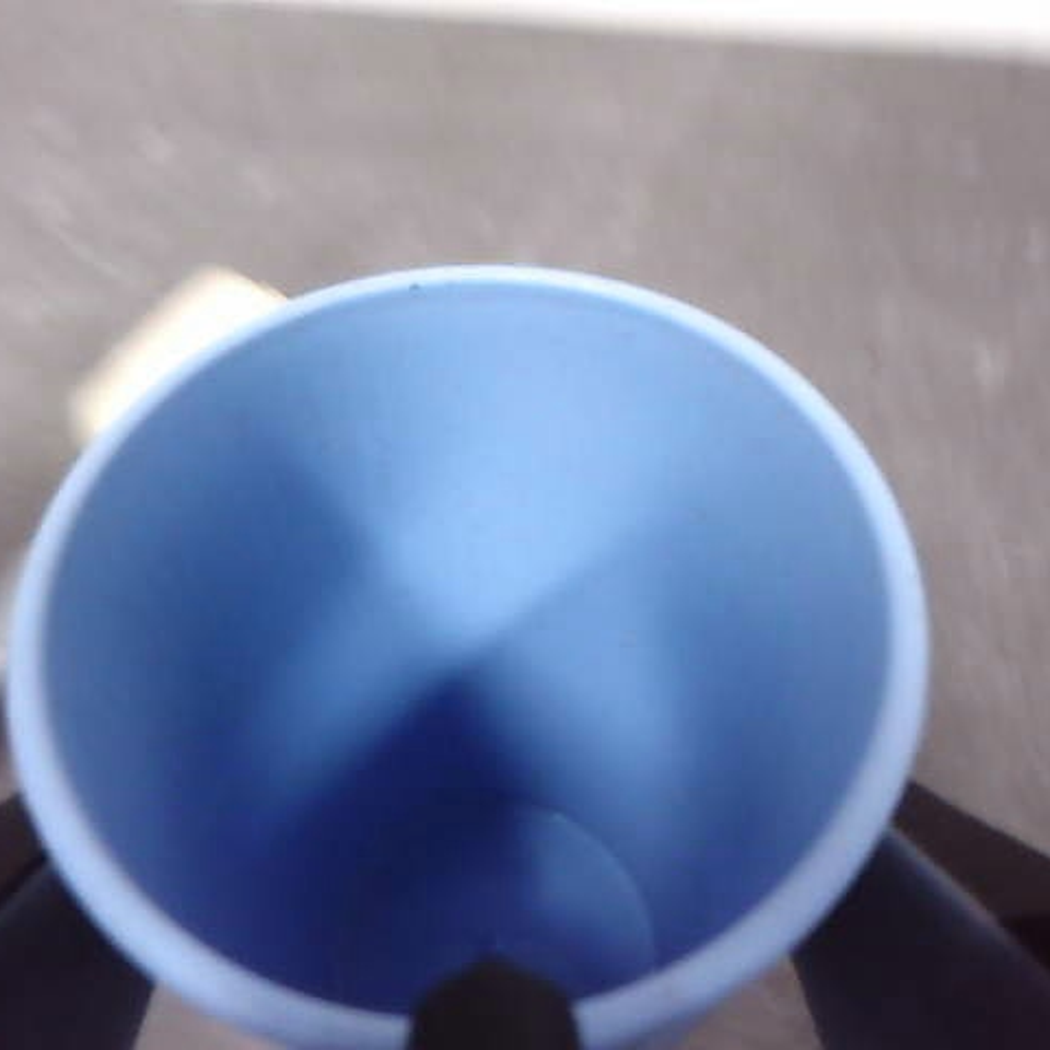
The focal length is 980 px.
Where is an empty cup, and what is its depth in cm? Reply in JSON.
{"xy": [462, 635], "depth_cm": 13.8}
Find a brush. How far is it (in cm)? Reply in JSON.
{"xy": [147, 348], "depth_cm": 32.8}
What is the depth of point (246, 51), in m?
0.583
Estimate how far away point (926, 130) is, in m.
0.465
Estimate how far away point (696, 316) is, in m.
0.098
